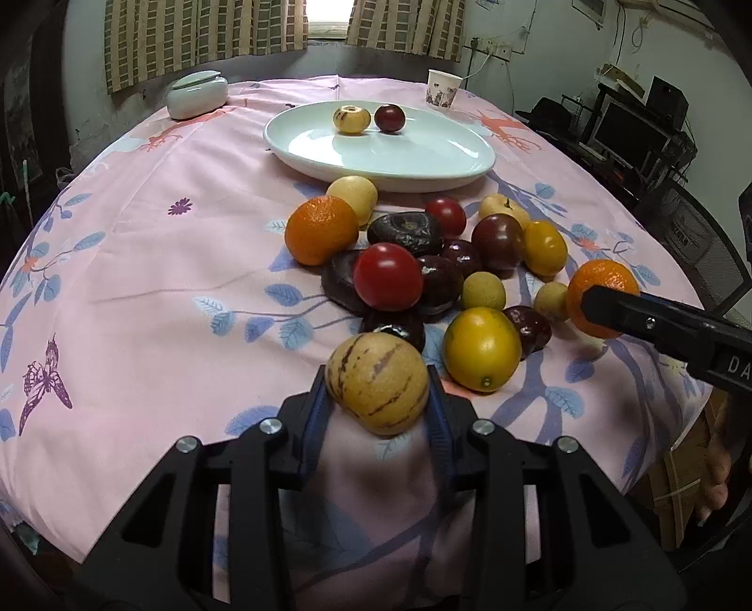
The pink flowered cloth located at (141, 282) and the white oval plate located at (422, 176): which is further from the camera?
the white oval plate
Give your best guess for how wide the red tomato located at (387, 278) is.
3.1cm
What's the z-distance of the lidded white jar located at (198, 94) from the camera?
37.5cm
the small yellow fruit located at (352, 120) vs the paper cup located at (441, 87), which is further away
the paper cup
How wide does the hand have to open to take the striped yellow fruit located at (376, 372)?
3.9cm
